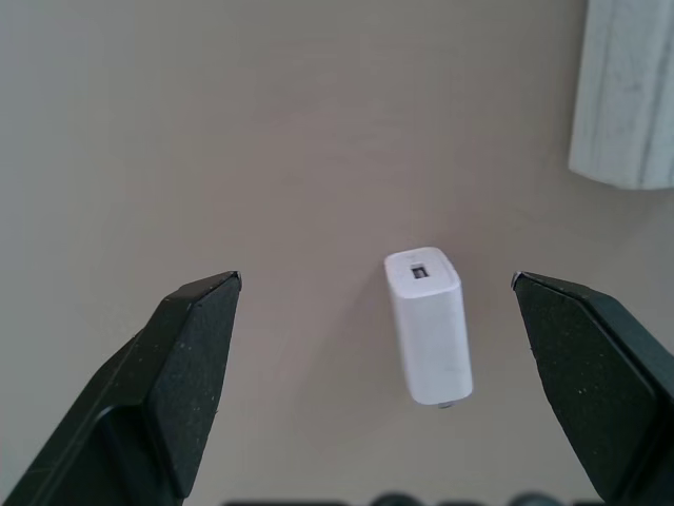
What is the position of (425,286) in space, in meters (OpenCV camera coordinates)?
(0.030, 0.011, 0.141)

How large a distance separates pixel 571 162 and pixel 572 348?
8.8 cm

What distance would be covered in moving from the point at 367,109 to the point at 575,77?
2.98 inches

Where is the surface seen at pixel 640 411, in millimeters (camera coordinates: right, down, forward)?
(45, 23, 61)

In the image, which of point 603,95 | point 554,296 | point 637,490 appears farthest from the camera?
point 603,95

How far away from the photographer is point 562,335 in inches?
3.21

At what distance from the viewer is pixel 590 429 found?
0.07m

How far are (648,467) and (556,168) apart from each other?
4.91 inches

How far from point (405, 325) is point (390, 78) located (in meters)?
0.09

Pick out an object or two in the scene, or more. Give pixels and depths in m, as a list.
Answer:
- power strip [627, 95]: 0.119 m
- charger [429, 326]: 0.141 m

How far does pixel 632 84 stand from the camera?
117 mm

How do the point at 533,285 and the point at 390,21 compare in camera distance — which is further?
the point at 390,21

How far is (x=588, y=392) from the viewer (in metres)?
0.07

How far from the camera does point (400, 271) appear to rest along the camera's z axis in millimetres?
153

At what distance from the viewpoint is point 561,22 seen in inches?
5.59

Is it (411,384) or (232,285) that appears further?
(411,384)

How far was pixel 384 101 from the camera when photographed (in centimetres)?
15.3

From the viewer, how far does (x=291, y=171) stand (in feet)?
0.53
